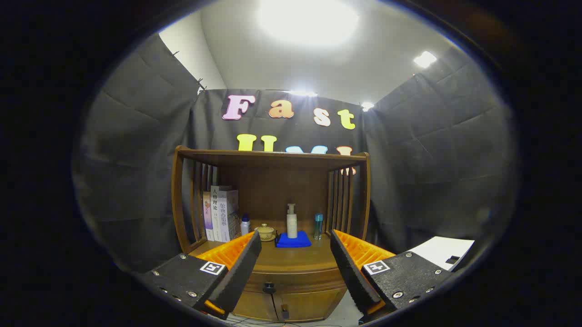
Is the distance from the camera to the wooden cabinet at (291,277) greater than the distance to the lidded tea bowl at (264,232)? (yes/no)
No.

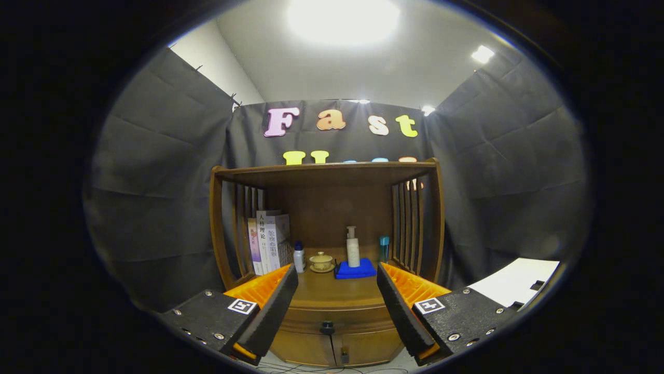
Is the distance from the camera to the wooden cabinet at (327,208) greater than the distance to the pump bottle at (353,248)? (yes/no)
Yes.

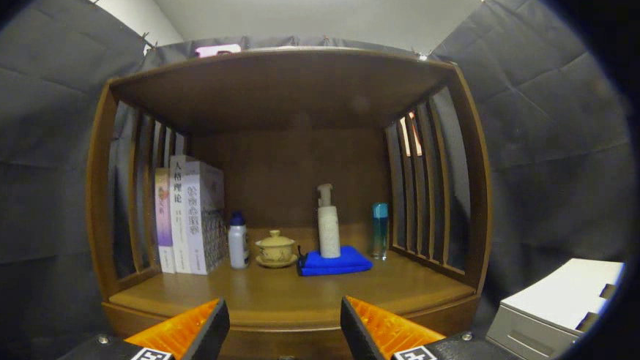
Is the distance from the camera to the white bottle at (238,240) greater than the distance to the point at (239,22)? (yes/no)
No.

